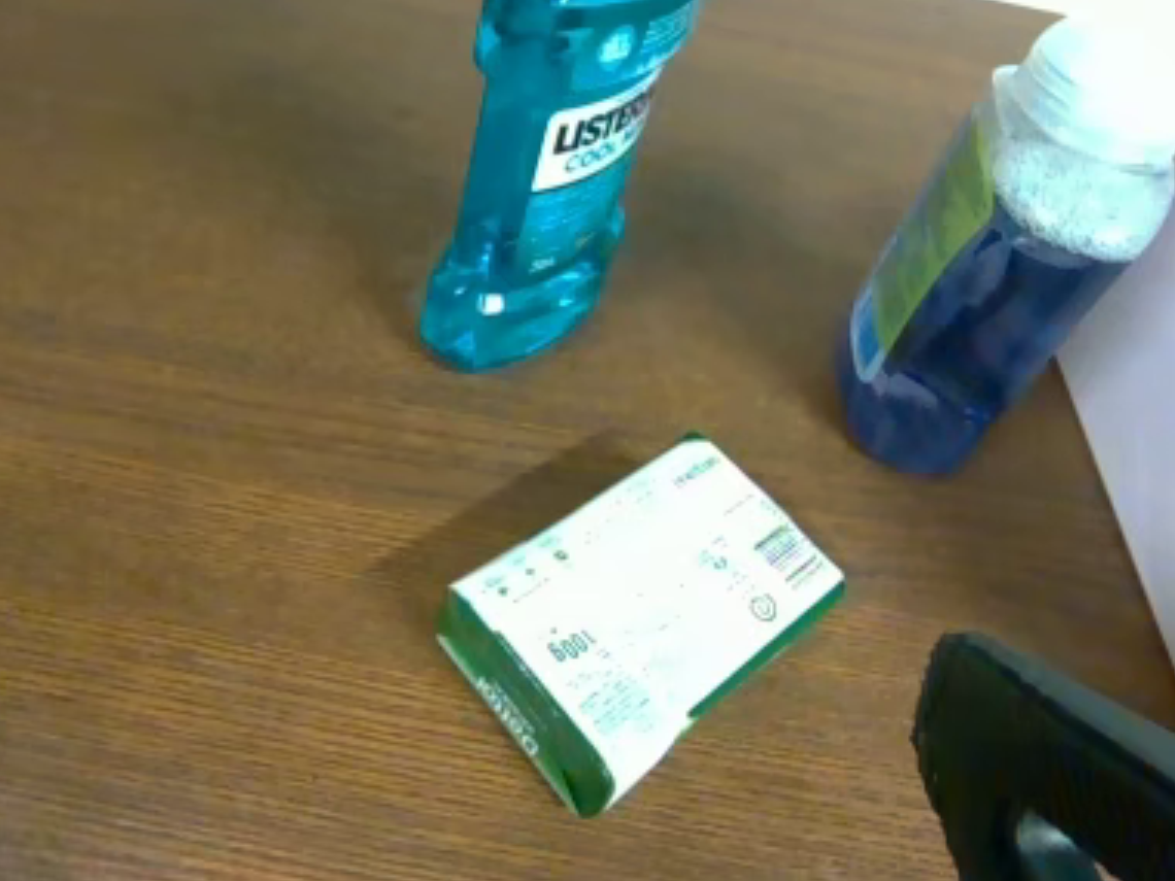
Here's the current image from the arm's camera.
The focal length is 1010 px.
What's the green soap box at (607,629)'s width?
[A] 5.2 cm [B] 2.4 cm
[A] 5.2 cm

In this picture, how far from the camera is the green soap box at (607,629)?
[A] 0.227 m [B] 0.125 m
[A] 0.227 m

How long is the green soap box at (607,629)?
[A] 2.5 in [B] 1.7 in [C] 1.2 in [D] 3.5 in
[D] 3.5 in

